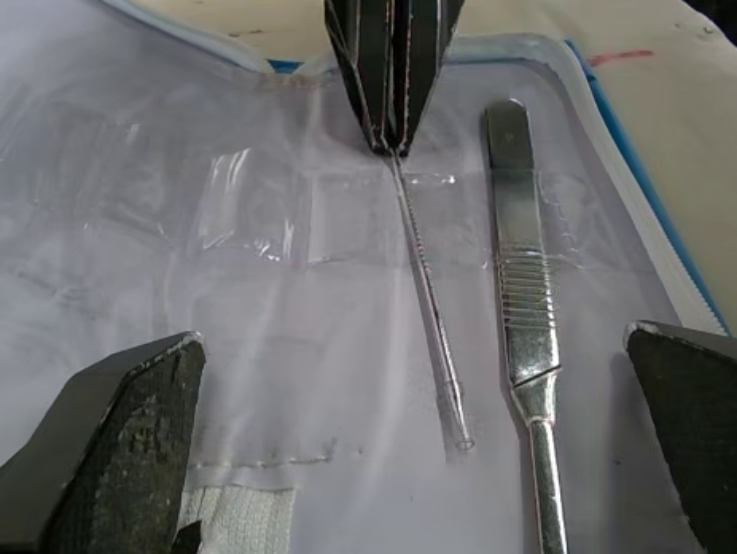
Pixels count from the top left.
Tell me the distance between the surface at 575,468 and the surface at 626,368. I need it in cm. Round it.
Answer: The 3D distance between the surface at 575,468 and the surface at 626,368 comes to 2 cm.
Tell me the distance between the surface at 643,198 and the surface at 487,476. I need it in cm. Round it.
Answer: The 3D distance between the surface at 643,198 and the surface at 487,476 comes to 7 cm.
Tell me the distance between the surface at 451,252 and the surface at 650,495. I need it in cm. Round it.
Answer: The 3D distance between the surface at 451,252 and the surface at 650,495 comes to 5 cm.
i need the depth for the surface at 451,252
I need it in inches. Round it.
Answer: The camera sees the surface at 451,252 at a depth of 5 in.
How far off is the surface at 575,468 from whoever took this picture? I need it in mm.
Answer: From the viewpoint of this photo, the surface at 575,468 is 86 mm away.
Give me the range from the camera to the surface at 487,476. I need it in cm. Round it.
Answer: In this image, the depth of the surface at 487,476 is roughly 9 cm.
